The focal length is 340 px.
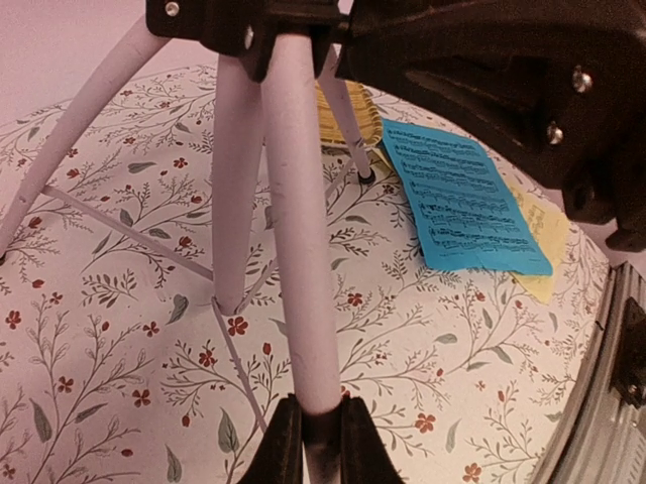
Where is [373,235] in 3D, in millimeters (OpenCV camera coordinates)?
(55, -2, 352)

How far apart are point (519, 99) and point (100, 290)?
11.84 inches

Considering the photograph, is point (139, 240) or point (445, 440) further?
point (139, 240)

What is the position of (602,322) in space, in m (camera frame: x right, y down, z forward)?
(0.392, 0.117, 0.357)

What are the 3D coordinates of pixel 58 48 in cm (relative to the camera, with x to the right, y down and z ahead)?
(-35.4, -25.5, 32.2)

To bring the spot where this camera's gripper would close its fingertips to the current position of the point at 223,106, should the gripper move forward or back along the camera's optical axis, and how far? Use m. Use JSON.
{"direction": "forward", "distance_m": 0.019}

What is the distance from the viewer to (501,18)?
0.202 ft

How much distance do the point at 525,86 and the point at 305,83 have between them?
0.069m

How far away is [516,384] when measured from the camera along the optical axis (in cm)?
27.4

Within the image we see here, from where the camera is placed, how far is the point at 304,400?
0.084 meters

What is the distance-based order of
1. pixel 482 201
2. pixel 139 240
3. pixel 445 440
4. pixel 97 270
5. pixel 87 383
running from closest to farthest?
1. pixel 87 383
2. pixel 445 440
3. pixel 97 270
4. pixel 139 240
5. pixel 482 201

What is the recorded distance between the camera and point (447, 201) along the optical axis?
0.413m

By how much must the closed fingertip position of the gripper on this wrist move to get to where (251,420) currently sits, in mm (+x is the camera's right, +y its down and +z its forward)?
(-48, 76, 121)

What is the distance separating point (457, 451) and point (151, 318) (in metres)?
0.267

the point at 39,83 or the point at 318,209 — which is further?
the point at 39,83

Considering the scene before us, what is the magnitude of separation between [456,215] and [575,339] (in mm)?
221

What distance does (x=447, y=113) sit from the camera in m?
0.095

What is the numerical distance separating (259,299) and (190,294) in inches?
2.27

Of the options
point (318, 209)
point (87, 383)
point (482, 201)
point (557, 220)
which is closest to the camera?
point (318, 209)

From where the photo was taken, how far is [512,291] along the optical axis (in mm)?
349

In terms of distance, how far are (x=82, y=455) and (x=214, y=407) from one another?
106mm

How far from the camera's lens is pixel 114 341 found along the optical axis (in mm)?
222

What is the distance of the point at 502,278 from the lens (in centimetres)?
35.7

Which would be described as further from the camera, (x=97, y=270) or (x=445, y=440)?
(x=97, y=270)

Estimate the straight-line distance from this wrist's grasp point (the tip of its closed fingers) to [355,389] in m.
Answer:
0.168

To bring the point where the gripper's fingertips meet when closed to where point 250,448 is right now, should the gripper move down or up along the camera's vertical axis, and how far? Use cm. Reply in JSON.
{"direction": "down", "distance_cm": 9.2}

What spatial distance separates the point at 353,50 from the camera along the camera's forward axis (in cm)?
8.8
